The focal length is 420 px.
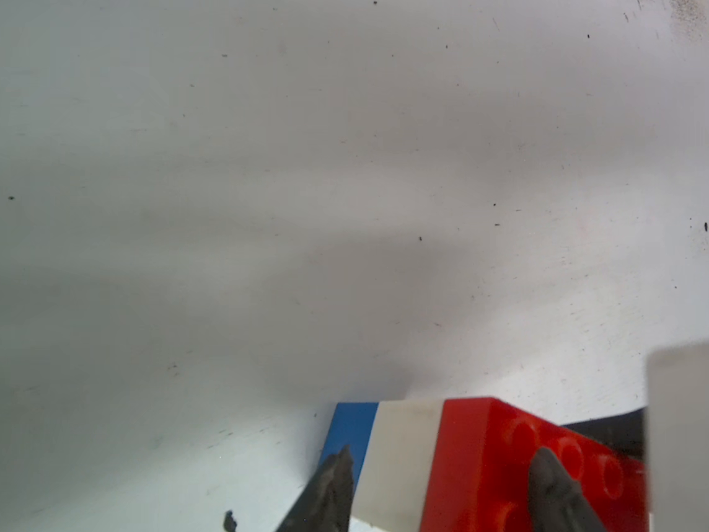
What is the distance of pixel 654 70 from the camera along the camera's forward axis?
344mm

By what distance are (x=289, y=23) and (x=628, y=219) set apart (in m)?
0.263

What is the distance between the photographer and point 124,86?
17.3 centimetres

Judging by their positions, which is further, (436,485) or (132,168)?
(132,168)

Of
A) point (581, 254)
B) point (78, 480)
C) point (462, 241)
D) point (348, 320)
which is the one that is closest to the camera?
point (78, 480)

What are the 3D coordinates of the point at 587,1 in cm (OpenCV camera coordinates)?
(20.0, -21.5, 31.4)

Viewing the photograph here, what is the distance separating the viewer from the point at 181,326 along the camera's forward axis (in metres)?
0.167

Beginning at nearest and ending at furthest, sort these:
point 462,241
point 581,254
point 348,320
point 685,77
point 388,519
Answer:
point 388,519, point 348,320, point 462,241, point 581,254, point 685,77

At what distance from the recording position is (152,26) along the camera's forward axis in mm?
180

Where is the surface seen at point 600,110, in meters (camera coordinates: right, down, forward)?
(0.196, -0.116, 0.294)

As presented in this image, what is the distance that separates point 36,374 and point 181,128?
90 millimetres

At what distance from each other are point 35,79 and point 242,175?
0.069 m

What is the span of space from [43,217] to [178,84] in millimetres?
64

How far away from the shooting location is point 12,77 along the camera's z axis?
0.162 meters

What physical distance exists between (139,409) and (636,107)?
1.290 feet

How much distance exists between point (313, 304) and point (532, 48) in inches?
9.19

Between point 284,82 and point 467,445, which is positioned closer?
point 467,445

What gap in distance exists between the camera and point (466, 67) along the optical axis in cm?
24.3

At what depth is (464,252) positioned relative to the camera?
21.9 centimetres

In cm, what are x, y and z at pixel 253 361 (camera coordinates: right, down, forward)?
(-3.6, 3.3, 17.3)

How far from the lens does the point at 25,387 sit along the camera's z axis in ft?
0.494

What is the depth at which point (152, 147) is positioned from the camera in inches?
6.81

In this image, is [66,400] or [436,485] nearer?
[436,485]
